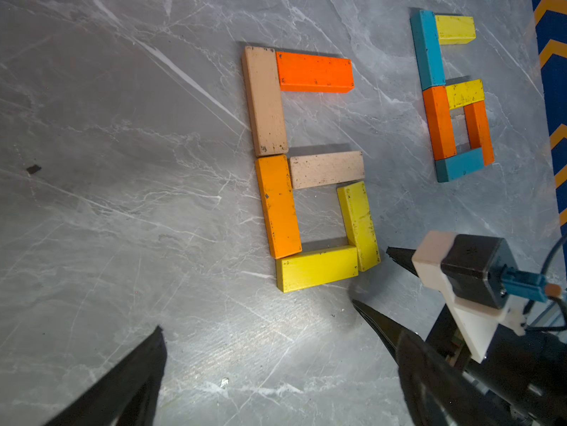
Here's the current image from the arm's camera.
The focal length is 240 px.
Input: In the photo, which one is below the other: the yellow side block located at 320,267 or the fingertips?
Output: The fingertips.
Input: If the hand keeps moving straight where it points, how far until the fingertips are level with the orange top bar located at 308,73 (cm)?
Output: 20.3cm.
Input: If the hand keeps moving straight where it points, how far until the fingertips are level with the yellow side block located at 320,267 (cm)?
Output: 12.5cm.
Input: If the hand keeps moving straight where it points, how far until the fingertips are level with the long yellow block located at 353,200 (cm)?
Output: 16.9cm.
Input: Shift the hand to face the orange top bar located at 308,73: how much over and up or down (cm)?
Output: Right 2.5cm and up 9.4cm.
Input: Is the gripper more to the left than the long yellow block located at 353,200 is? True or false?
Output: True.
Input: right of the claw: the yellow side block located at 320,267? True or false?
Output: True.
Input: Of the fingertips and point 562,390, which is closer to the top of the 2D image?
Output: The fingertips.
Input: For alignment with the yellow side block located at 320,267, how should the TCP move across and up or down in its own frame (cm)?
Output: Right 3.7cm and down 6.6cm.
